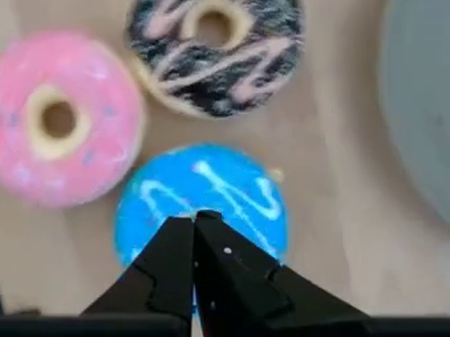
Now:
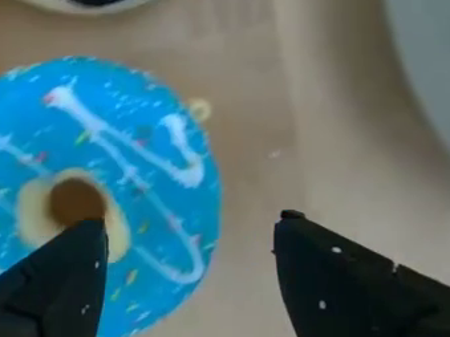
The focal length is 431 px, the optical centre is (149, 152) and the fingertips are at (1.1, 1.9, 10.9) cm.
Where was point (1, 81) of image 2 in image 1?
[166, 157]
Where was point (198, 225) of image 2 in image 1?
[276, 243]
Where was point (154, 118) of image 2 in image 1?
[251, 179]
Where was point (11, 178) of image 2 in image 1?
[170, 211]
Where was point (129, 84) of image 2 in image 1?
[237, 159]
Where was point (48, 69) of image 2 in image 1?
[194, 152]
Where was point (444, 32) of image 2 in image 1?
[426, 127]
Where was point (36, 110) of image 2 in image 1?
[186, 173]
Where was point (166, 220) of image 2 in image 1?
[258, 238]
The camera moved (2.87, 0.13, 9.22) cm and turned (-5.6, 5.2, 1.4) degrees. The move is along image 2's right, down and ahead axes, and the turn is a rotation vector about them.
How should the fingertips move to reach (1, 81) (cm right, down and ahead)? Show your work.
Same point in image 1: (166, 157)
Lens distortion: small
With the camera's turn undone = (166, 157) rotated by (5.6, -5.2, -1.4) degrees = (126, 115)
Disparity in x = 126 - 1 = 125 px
Pixels from centre = 126 - 149 = -23 px
Depth = (focal length * move right - pixels from centre * move ahead) / disparity = (431 * 2.87 - (-23) * 9.22) / 125 = (1236.97 - (-212.06)) / 125 = 1449.03 / 125 = 11.6 cm
Right of the camera = (x - centre x) * depth / focal length = (1 - 149) * 11.6 / 431 = -4.0 cm
Down from the camera = (y - centre y) * depth / focal length = (81 - 152) * 11.6 / 431 = -1.9 cm
Offset = (right, down, depth) - fingertips = (-4.0, -1.9, 11.6) - (1.1, 1.9, 10.9) = (-5.1, -3.8, 0.7) cm
Between the fingers? no
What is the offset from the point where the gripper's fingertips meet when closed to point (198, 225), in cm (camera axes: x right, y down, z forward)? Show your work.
Same point in image 1: (276, 243)
Lens distortion: small
With the camera's turn undone = (276, 243) rotated by (5.6, -5.2, -1.4) degrees = (234, 196)
Disparity in x = 234 - 198 = 36 px
Pixels from centre = 234 - 149 = 85 px
Depth = (focal length * move right - pixels from centre * move ahead) / disparity = (431 * 2.87 - 85 * 9.22) / 36 = (1236.97 - 783.7) / 36 = 453.27 / 36 = 12.6 cm
Right of the camera = (x - centre x) * depth / focal length = (198 - 149) * 12.6 / 431 = 1.4 cm
Down from the camera = (y - centre y) * depth / focal length = (225 - 152) * 12.6 / 431 = 2.1 cm
Offset = (right, down, depth) - fingertips = (1.4, 2.1, 12.6) - (1.1, 1.9, 10.9) = (0.3, 0.2, 1.7) cm
Between the fingers? no
